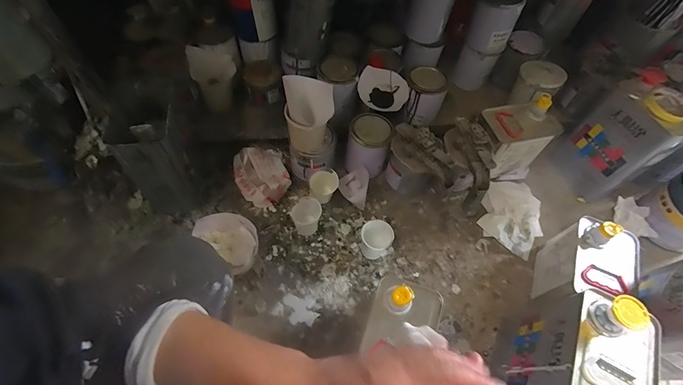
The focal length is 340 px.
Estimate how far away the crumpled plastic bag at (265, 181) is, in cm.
82.2
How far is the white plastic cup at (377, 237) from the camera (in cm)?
75.9
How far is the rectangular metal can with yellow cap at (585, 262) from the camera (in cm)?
68.7
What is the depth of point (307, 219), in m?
0.744
